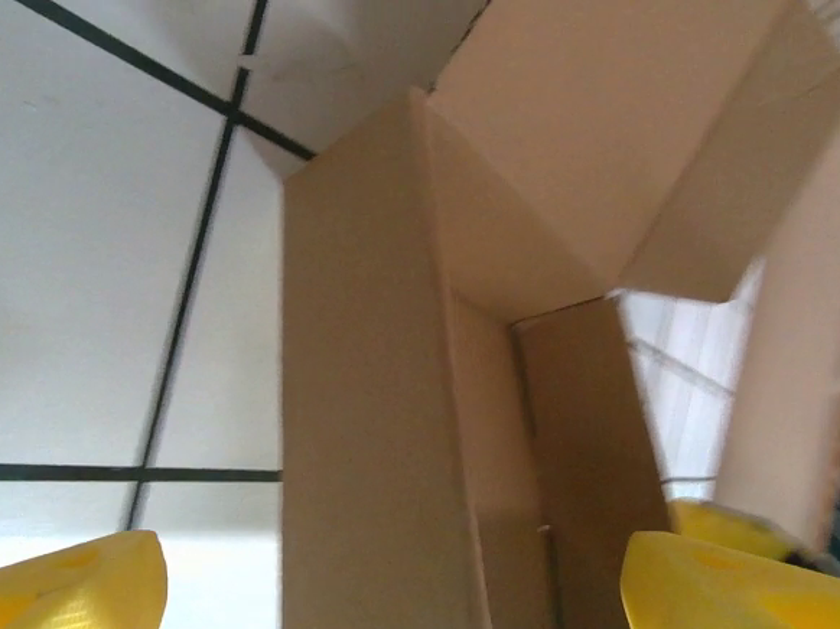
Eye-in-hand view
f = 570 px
[request] The cardboard seen at (x=657, y=129) is fixed in place. Closer to the camera or farther from it: which way does the box seen at (x=426, y=245) have to go to reach it?
[reply] Farther.
[request] Pretend the robot grabs the box seen at (x=426, y=245) and brings it to the cardboard seen at (x=657, y=129). Does the gripper carry it left or right in the frame?
[reply] Right.
[request] To reach the cardboard seen at (x=657, y=129) in this image, which way should the box seen at (x=426, y=245) go vertically?
[reply] Up.
